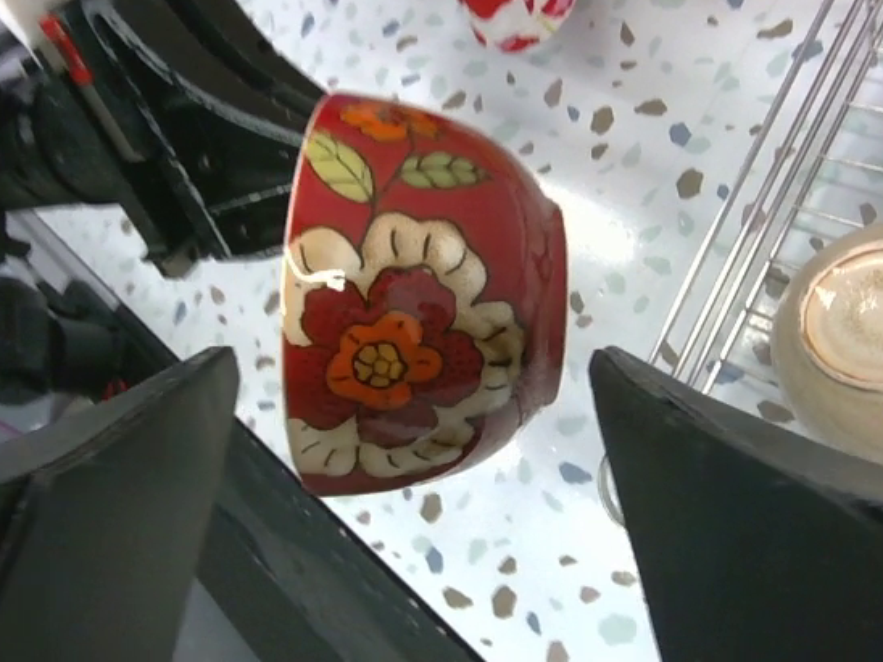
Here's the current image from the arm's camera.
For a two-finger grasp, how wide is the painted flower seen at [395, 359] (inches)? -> ~2.1 inches.
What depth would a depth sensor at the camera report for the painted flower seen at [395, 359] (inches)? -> ~5.4 inches.
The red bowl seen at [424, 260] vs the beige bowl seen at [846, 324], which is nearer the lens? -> The red bowl.
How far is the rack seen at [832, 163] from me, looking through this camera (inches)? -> ~13.6 inches.
